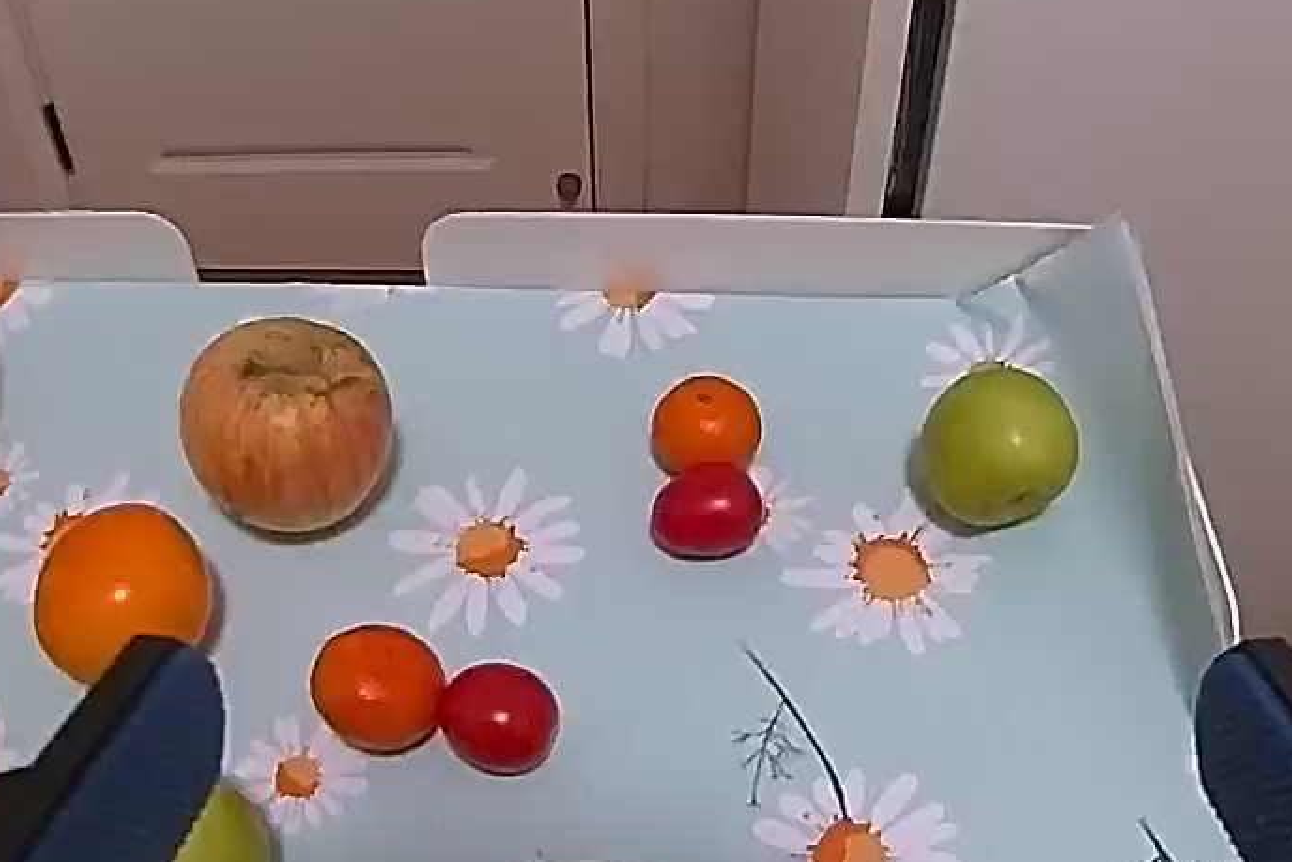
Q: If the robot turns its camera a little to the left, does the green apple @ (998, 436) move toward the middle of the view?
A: no
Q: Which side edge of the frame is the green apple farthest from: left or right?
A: left
